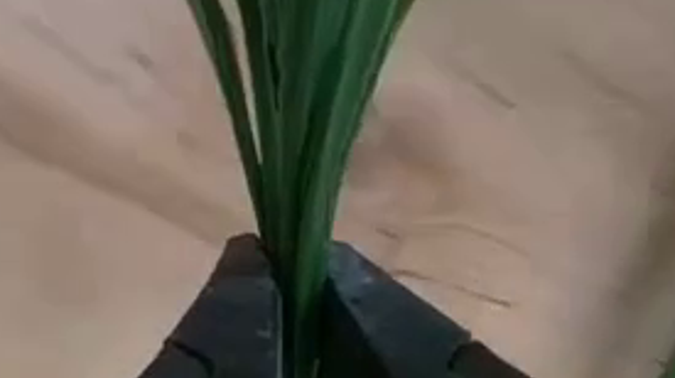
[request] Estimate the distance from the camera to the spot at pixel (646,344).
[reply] The spot at pixel (646,344) is at a depth of 16.0 cm.
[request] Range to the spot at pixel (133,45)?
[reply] Along the camera's viewing axis, the spot at pixel (133,45) is 13.9 cm out.
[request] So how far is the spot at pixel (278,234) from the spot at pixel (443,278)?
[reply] A string stretched from the spot at pixel (278,234) to the spot at pixel (443,278) would measure 6.0 cm.
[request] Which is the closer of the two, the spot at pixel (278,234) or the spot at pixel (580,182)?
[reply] From the camera's viewpoint, the closer of the spot at pixel (278,234) and the spot at pixel (580,182) is the spot at pixel (278,234).
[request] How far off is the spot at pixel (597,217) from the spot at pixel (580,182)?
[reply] Between the spot at pixel (580,182) and the spot at pixel (597,217), the distance is 0.7 cm.
